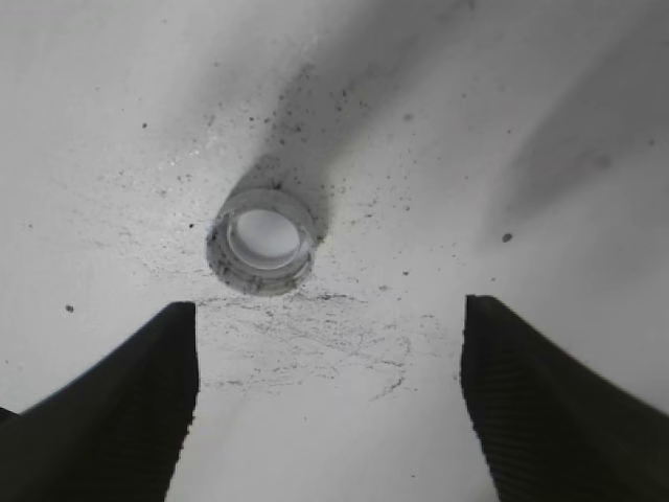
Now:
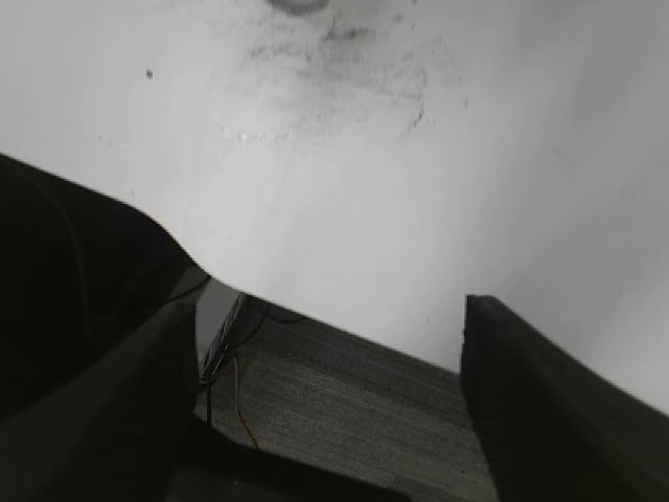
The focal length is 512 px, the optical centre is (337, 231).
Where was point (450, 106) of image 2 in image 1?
[436, 377]
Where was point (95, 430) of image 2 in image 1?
on the gripper
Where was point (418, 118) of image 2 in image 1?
[398, 383]
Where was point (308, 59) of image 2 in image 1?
[269, 314]
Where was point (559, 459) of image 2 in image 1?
on the gripper
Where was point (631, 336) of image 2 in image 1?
out of view
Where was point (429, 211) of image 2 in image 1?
[402, 468]
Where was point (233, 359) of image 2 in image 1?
hidden
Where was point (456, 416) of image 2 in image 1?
hidden
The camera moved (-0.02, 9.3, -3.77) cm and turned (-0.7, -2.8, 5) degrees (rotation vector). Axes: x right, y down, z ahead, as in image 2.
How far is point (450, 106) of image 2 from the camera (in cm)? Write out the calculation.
In image 1: (436, 377)
Lens distortion: small
With the camera's turn undone = (436, 377) rotated by (0.7, 2.8, -5) degrees = (474, 362)
Shift in y = 362 - 106 = 256 px
Pixels from centre = 362 - 231 = 131 px
Depth = (focal length × move down - pixels from centre × move ahead) / shift = (512 × 9.3 - 131 × (-3.77)) / 256 = (4761.6 - (-493.87)) / 256 = 5255.47 / 256 = 20.5 cm
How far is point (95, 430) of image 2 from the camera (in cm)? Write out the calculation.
In image 1: it moves with the camera, so can't triangulate
Depth by eye ≈ 7.2 cm
